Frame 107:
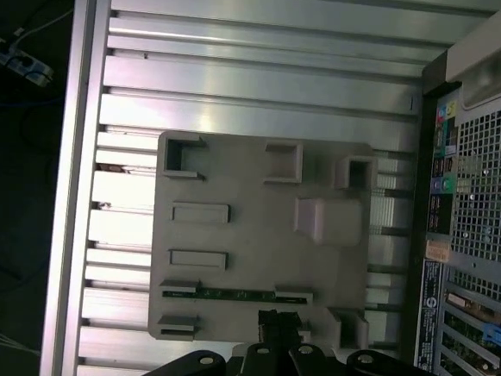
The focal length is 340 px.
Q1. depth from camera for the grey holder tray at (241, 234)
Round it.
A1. 0.34 m.

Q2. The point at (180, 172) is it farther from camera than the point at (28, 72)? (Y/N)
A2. N.

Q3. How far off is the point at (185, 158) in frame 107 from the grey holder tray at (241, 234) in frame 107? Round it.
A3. 0.09 m.

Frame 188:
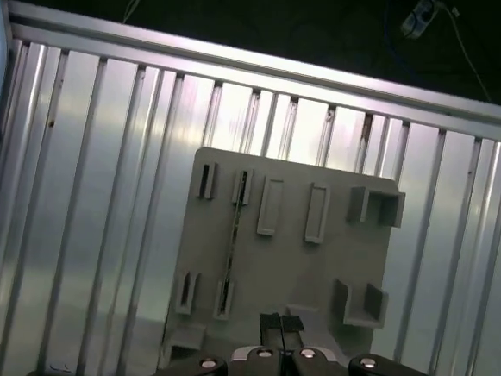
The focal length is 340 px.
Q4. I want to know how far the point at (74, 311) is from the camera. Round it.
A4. 0.34 m.

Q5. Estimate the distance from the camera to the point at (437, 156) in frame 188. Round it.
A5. 0.35 m.

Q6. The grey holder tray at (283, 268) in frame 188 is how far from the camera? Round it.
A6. 0.34 m.

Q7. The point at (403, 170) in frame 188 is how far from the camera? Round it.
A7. 0.35 m.

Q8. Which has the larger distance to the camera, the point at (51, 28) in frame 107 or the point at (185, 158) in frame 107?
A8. The point at (51, 28) in frame 107.

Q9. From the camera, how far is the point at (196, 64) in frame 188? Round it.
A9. 0.35 m.

